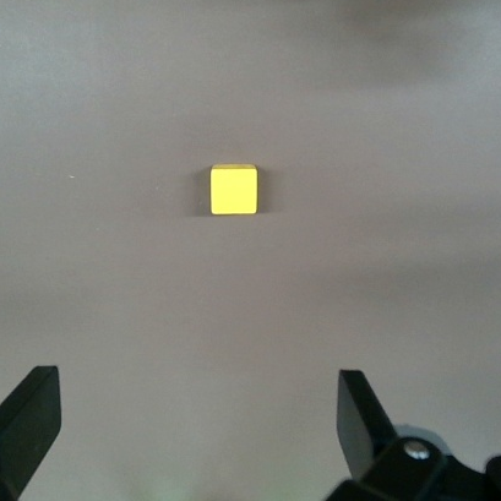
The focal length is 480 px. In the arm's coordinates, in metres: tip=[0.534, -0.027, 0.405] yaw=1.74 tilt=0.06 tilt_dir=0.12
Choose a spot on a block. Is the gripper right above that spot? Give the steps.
Block: at (234, 189)
Going straight down, the gripper lands at: (222, 206)
Gap right in the image ≈ 0.013 m
Gap up in the image ≈ 0.019 m
Image right, in the arm's axes = (cos(yaw), sin(yaw)) = (cos(1.74), sin(1.74)) = (-0.168, 0.986)
Image up, in the arm's axes = (-sin(yaw), cos(yaw)) = (-0.986, -0.168)
Move = gap right × image right + gap up × image up = 0.013 × (-0.168, 0.986) + 0.019 × (-0.986, -0.168) = (-0.021, 0.010) m
Goal = tip + move = (0.534, -0.027) + (-0.021, 0.010) = (0.513, -0.017) m
Length of the move = √((-0.021)² + 0.010²) = 0.023 m
Lined up (within 0.02 m)? 0.023 ≥ 0.02, so no
